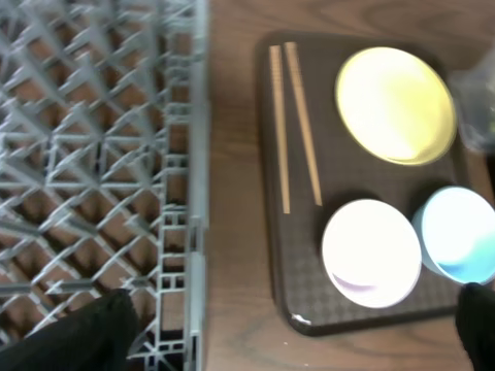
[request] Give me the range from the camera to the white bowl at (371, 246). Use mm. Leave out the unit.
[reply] 425
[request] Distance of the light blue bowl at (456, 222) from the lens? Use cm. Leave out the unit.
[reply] 45.8
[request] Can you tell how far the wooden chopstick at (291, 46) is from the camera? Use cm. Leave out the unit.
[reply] 47.8
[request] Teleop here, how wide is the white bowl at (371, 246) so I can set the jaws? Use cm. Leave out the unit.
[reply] 11.6
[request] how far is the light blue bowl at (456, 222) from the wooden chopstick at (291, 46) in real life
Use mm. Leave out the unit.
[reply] 337
